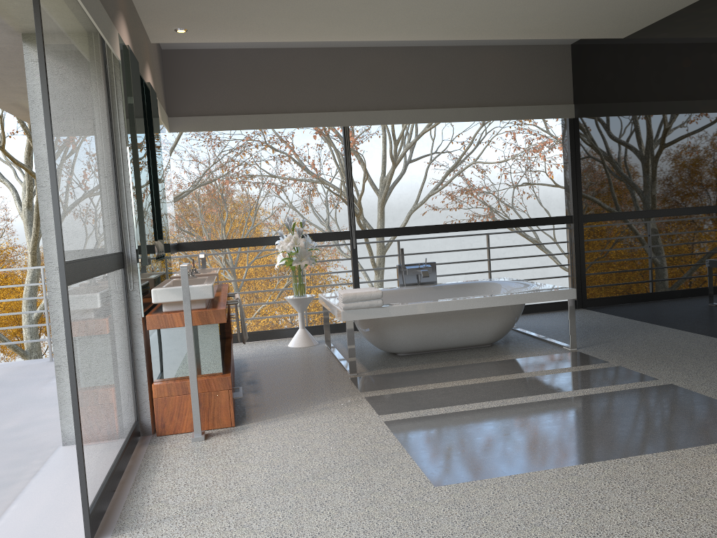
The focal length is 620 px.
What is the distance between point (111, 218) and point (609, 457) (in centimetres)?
336

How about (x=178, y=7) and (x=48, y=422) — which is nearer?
(x=48, y=422)

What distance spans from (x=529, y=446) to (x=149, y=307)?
236 centimetres

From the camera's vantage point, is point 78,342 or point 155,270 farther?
point 155,270

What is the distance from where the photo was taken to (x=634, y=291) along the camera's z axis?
6.21 m

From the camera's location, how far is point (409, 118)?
21.8ft

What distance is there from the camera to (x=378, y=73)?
6.58 m

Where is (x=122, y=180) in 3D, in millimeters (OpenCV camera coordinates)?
(-1346, -469, 3536)

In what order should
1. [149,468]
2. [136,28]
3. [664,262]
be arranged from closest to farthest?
[149,468]
[136,28]
[664,262]

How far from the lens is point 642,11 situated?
5.27 m

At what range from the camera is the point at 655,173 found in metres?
5.77

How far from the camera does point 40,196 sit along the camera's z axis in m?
3.46

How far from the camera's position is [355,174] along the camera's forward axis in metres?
8.35

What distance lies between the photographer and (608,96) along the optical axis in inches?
251

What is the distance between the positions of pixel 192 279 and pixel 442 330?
210 centimetres

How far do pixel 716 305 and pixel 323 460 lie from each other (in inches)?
151

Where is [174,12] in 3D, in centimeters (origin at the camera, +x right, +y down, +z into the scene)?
(-135, -183, 455)

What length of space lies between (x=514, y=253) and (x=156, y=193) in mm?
5534

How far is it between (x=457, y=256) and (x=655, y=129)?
10.8ft

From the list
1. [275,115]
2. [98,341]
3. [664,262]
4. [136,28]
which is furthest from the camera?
[275,115]

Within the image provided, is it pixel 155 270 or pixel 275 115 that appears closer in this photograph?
pixel 155 270

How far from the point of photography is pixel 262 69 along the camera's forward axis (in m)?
6.34

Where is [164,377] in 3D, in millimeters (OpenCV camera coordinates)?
(-1142, 672, 3650)
